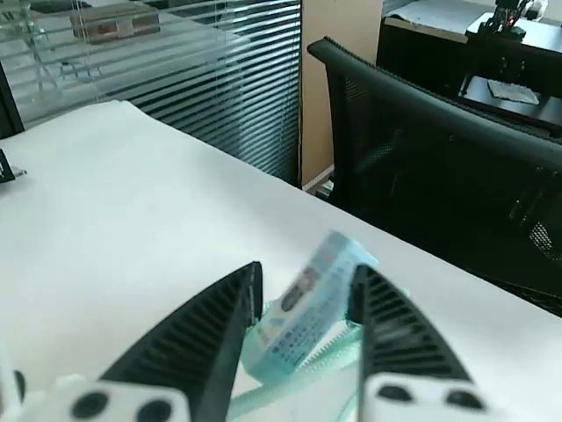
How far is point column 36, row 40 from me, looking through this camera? It's 62.1 centimetres away.
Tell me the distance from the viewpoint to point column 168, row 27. 80.2 centimetres from the camera.
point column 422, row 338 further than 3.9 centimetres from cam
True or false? true
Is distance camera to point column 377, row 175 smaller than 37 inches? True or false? true
